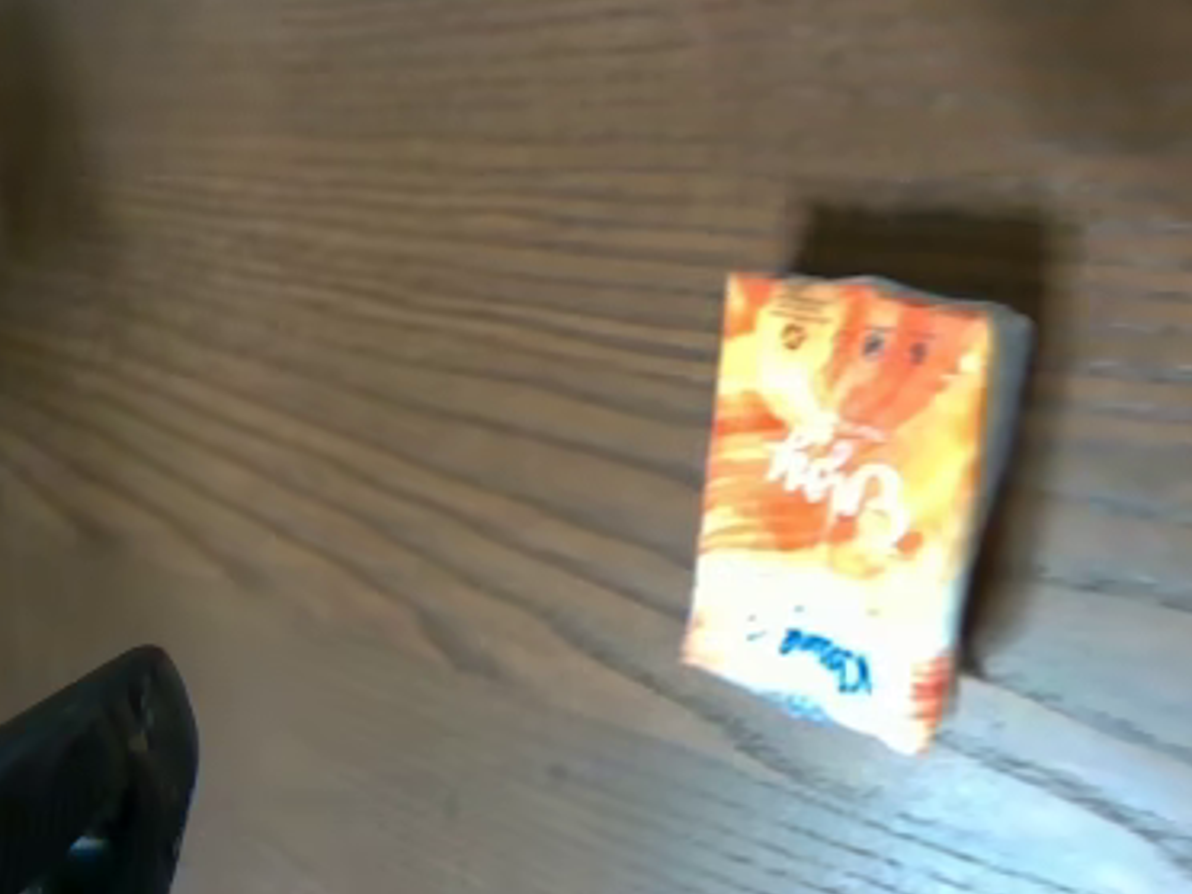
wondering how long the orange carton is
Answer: 0.073 m
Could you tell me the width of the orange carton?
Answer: 0.048 m
